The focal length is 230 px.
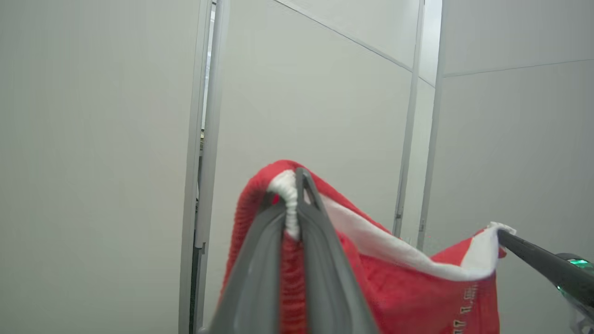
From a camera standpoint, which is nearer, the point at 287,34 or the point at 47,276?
the point at 47,276

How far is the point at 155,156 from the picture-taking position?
1.762ft

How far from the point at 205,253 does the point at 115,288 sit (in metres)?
0.21

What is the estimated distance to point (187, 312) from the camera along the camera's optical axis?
2.017 feet

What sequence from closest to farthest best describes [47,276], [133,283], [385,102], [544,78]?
[47,276] → [133,283] → [544,78] → [385,102]

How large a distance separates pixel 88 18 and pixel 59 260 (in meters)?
0.50

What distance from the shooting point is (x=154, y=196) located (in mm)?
544

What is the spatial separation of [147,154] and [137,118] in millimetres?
82

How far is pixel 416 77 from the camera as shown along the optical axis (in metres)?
1.05

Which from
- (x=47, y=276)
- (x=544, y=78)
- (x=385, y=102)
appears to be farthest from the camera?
(x=385, y=102)

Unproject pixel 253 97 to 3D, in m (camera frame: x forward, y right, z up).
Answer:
(0.660, -0.123, 0.183)

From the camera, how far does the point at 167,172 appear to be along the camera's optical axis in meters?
0.56

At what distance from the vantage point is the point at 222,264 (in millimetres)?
659

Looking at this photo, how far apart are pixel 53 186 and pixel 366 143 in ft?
3.10

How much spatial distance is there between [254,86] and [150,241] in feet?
1.59

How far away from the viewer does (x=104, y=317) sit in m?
0.50

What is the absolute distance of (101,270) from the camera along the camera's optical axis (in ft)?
1.61

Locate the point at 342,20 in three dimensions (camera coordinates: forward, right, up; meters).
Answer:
(0.796, 0.162, 0.495)

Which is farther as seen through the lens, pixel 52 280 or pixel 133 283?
pixel 133 283

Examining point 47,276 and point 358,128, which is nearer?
point 47,276

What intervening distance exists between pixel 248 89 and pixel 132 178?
0.36 m

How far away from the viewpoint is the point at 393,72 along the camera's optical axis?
983 mm

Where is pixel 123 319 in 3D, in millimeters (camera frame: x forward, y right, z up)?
(521, -412, -381)
